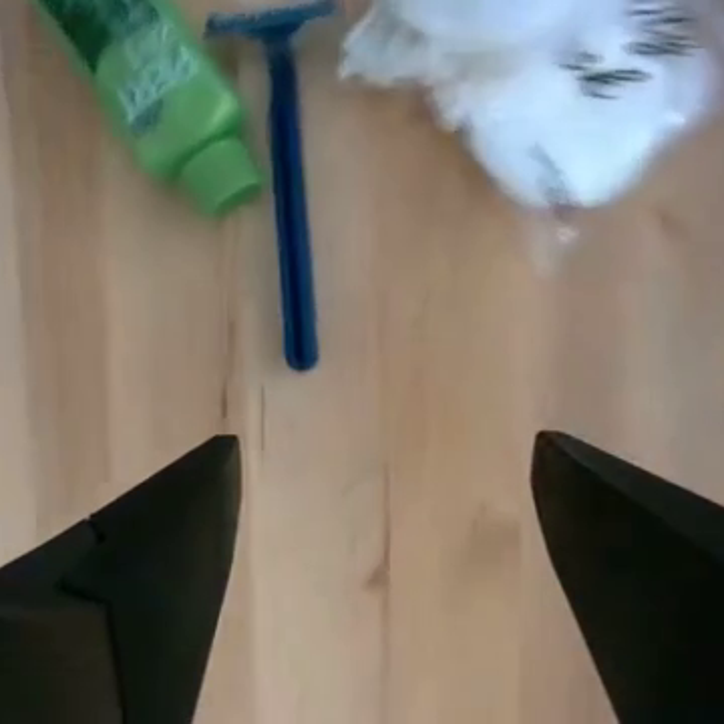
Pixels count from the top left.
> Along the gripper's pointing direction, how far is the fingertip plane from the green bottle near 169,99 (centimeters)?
Approx. 11 cm.
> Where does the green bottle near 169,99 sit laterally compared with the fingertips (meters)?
Looks like 0.06 m left.
